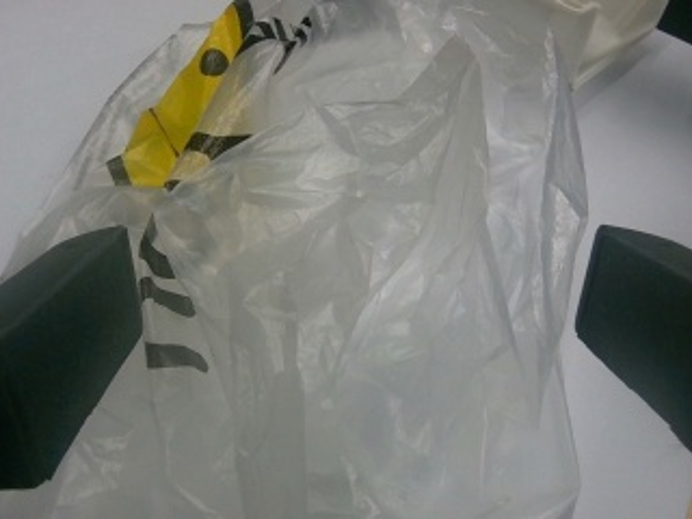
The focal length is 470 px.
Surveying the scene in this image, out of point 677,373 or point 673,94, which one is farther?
point 673,94

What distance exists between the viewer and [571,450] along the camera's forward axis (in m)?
0.204

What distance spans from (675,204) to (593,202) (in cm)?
7.8

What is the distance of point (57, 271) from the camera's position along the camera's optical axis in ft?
0.223

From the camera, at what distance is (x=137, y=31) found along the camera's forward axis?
323 millimetres

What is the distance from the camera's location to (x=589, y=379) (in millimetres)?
231

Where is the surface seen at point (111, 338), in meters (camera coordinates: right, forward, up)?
(-0.040, 0.078, -0.013)

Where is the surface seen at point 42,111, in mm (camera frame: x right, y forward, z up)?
(-168, 250, 82)

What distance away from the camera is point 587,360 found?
0.781 feet

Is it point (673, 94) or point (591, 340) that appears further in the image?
point (673, 94)

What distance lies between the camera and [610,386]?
232 millimetres

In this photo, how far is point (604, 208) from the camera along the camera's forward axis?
32.6 centimetres

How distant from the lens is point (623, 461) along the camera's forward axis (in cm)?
20.7

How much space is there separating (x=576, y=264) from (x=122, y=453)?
250 millimetres

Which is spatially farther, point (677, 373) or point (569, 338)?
point (569, 338)

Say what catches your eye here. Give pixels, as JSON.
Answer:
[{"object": "plastic bag", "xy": [355, 282]}]

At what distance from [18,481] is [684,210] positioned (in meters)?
0.415

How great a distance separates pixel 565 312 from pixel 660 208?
16.0 centimetres
